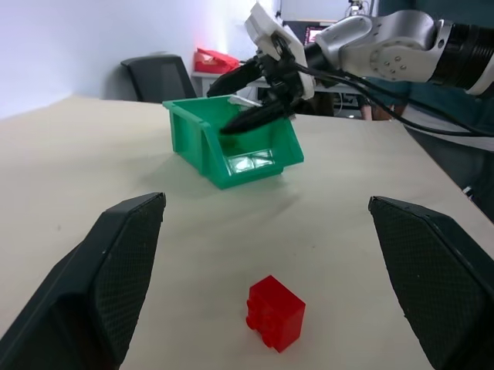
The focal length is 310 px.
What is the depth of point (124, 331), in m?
0.069
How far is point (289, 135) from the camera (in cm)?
40.5
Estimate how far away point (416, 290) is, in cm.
7.5
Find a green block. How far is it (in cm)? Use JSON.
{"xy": [237, 159], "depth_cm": 38.4}
